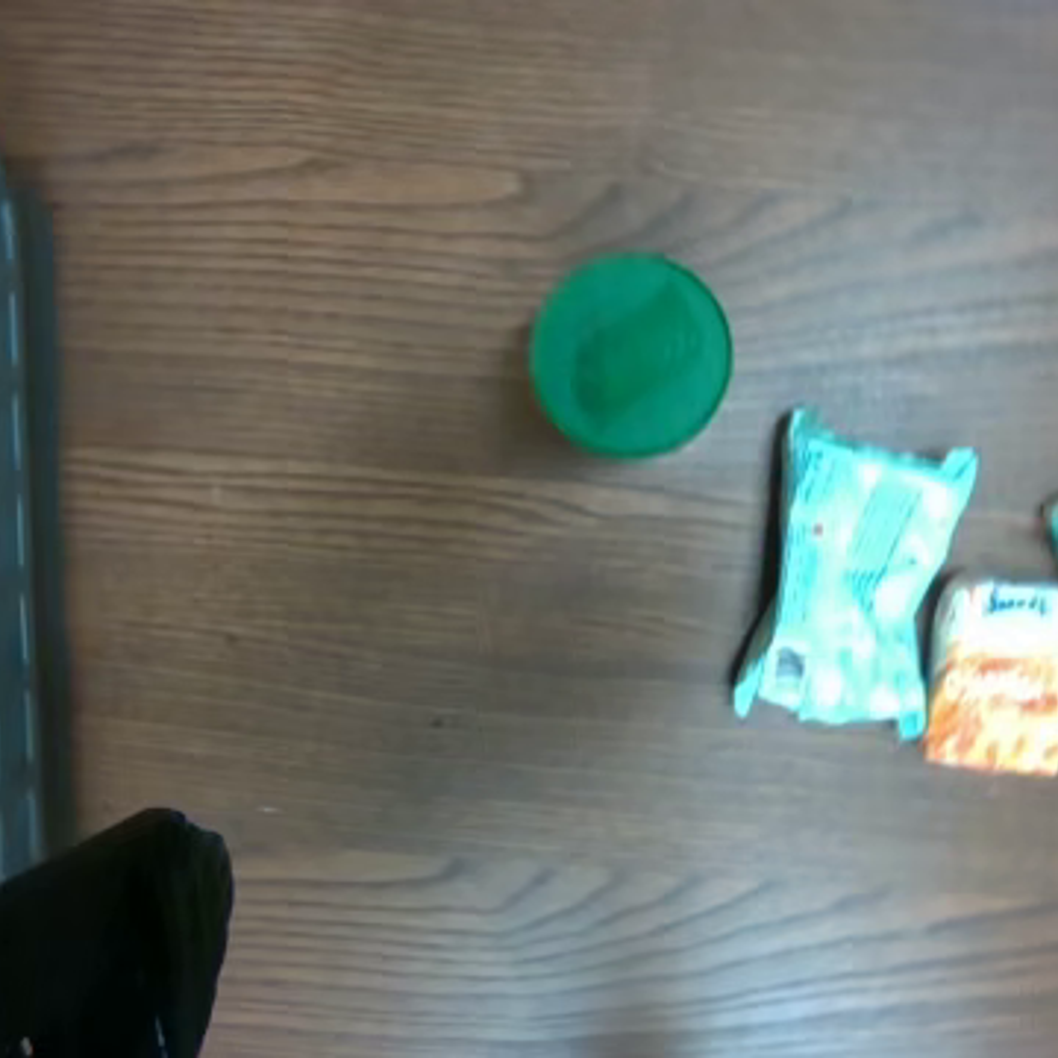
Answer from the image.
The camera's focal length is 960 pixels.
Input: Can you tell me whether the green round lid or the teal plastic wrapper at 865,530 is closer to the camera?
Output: green round lid
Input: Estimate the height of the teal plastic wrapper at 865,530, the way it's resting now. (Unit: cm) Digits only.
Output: 3.7
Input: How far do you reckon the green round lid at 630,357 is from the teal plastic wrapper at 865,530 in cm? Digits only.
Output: 12.2
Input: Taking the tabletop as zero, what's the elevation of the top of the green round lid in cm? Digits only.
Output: 8.9
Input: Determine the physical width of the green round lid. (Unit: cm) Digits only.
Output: 6.3
